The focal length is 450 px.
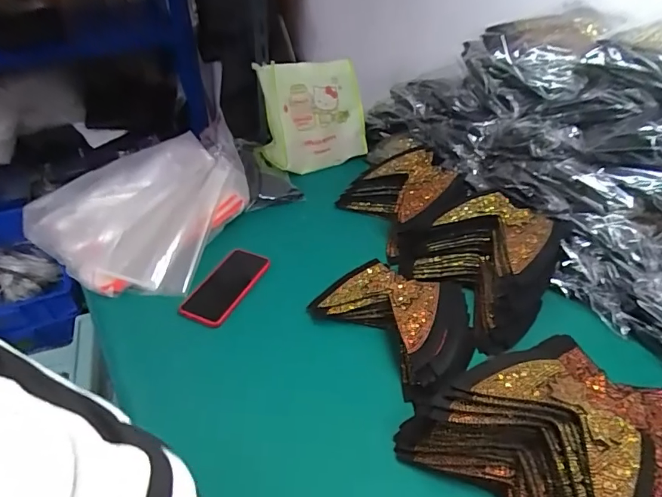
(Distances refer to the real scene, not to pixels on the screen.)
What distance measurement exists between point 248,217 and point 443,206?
1.268 feet

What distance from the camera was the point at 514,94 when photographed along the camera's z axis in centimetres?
73.0

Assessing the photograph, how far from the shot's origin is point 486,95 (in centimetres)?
76.0

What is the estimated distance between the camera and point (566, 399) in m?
0.49

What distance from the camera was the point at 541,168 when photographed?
725 mm

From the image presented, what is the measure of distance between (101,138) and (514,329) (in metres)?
2.10

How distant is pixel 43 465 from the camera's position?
19.2 centimetres

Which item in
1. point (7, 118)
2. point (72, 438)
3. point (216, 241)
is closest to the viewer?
point (72, 438)

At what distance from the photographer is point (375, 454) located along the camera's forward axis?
0.56m

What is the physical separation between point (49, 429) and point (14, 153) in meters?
2.22

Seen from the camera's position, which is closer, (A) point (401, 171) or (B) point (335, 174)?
(A) point (401, 171)

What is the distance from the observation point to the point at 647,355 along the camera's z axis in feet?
2.20

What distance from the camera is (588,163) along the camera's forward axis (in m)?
0.65

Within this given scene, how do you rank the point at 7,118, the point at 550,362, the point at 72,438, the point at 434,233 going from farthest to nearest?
the point at 7,118, the point at 434,233, the point at 550,362, the point at 72,438

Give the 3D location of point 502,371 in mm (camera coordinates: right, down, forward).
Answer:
(204, 146, 529)

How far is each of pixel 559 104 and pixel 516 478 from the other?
520mm

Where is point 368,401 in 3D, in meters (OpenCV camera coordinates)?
(0.052, 0.211, 0.618)

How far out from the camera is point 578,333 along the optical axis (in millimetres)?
743

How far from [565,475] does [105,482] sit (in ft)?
1.45

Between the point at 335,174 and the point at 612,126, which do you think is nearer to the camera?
the point at 612,126

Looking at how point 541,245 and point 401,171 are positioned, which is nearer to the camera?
point 541,245

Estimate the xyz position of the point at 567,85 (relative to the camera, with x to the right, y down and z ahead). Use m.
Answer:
(0.353, -0.243, 0.663)
